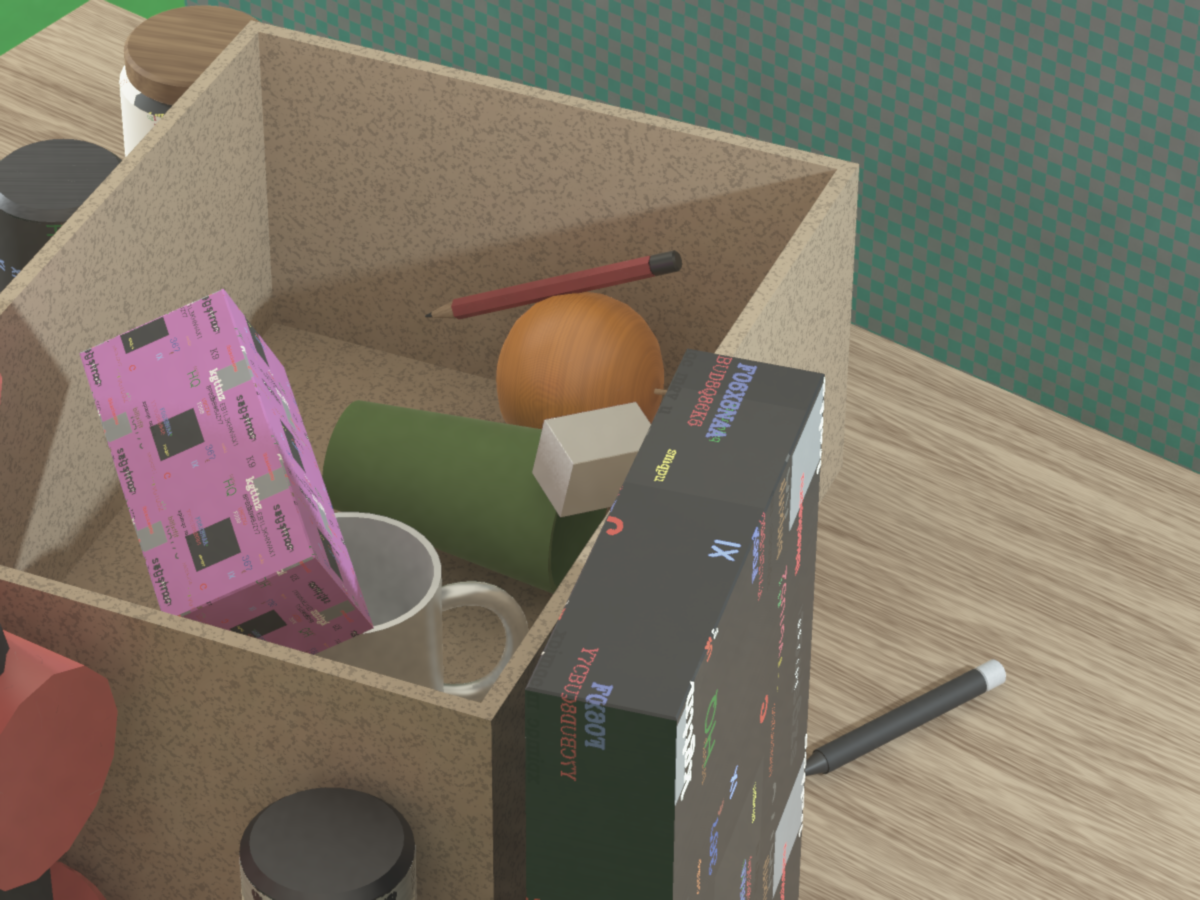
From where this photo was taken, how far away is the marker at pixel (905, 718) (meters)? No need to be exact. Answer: From the lens, the marker at pixel (905, 718) is about 1.8 m away.
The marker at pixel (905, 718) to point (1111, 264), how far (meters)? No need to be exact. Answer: The distance from the marker at pixel (905, 718) to point (1111, 264) is 0.3 m.
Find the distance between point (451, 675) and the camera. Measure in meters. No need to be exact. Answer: In this image, the depth of point (451, 675) is roughly 1.8 m.
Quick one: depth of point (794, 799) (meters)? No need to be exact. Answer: The camera is separated from point (794, 799) by 1.6 m.
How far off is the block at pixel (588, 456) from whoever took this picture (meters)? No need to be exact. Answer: The block at pixel (588, 456) has a depth from the camera of 1.7 m.
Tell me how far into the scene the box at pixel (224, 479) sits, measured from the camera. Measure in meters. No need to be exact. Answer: Relative to the camera, the box at pixel (224, 479) sits at a depth of 1.6 m.
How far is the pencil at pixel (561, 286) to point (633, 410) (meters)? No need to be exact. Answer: A straight line from the pencil at pixel (561, 286) to point (633, 410) would be 0.1 m long.
